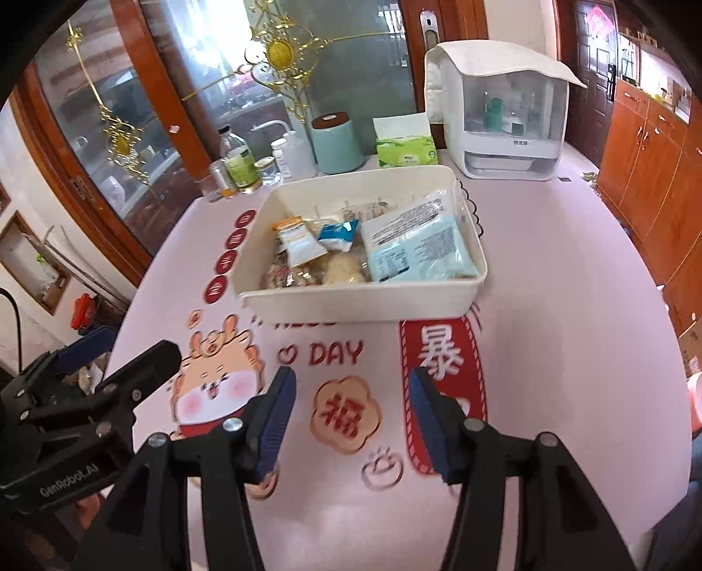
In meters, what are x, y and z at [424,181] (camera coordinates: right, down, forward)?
(0.119, -0.200, 0.401)

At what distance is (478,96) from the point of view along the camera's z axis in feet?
1.091

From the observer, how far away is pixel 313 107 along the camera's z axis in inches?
20.96

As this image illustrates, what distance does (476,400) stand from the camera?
26.1cm

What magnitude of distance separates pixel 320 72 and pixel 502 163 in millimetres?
457

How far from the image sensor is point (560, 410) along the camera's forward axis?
0.224 m

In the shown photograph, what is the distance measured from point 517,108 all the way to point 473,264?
1.243ft

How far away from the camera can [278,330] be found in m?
0.367

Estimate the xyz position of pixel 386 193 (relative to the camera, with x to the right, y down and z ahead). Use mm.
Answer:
(59, -185, 430)

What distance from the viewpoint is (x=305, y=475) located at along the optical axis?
9.89 inches

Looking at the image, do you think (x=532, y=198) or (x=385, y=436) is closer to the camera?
(x=385, y=436)

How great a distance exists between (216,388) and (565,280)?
1.778 feet

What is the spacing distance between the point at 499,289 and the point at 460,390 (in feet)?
0.506

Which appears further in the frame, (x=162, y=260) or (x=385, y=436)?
(x=162, y=260)

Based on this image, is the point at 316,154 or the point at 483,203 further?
the point at 316,154

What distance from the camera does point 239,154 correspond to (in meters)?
0.543

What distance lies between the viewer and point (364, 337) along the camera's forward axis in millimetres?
335

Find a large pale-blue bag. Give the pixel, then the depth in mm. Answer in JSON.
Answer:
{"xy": [417, 253], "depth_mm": 296}
